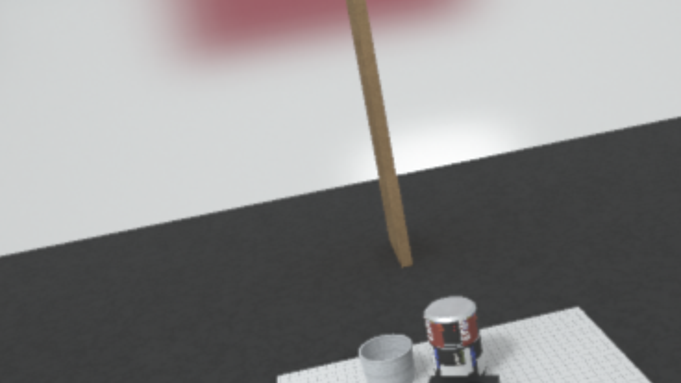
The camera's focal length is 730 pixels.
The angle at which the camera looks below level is 15 degrees.
